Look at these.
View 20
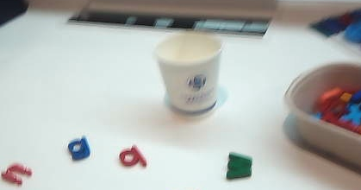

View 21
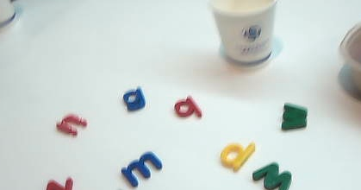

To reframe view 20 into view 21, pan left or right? left
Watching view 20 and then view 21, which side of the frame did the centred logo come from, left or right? left
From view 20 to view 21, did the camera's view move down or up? down
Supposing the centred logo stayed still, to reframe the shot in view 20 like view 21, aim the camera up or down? down
